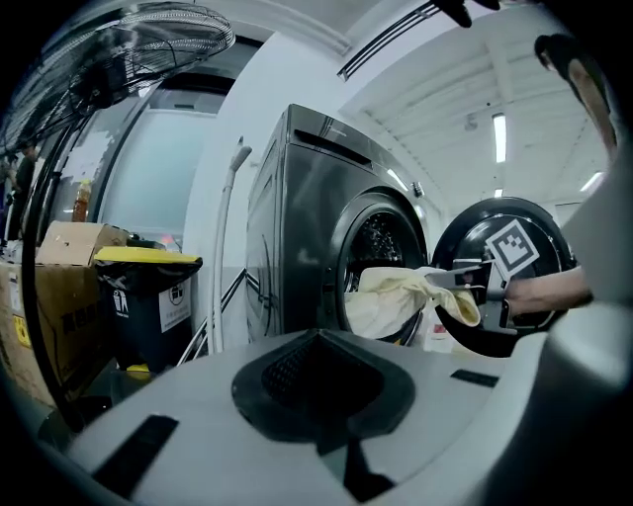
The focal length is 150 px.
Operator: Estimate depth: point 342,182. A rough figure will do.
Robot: 25 cm.
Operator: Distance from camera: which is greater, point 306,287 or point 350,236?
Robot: Point 350,236.
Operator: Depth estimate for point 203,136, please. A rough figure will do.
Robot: 96 cm.
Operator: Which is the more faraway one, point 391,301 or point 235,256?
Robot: Point 235,256.
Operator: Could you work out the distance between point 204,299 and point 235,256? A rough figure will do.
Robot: 32 cm.
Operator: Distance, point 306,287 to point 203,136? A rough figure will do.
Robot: 167 cm.
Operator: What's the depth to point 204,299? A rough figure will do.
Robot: 70 cm.
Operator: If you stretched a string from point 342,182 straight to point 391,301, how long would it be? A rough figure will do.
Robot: 22 cm.
